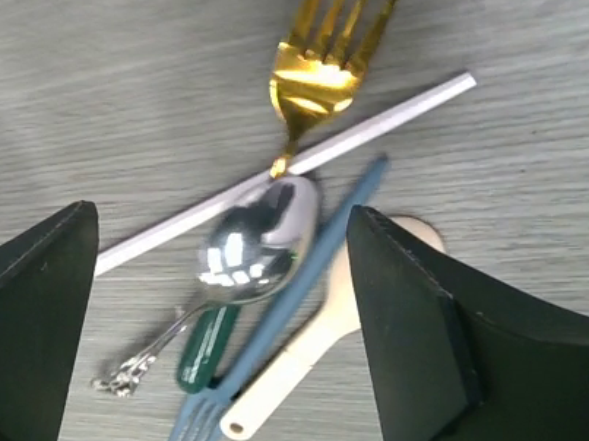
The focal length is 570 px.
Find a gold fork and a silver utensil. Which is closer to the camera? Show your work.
Gold fork: at (317, 78), depth ≈ 15.0 cm
Silver utensil: at (252, 253), depth ≈ 18.1 cm
Comparison: 15.0 < 18.1
Closer: gold fork
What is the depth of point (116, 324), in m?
0.247
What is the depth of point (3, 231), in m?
0.240
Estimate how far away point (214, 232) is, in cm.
18.9
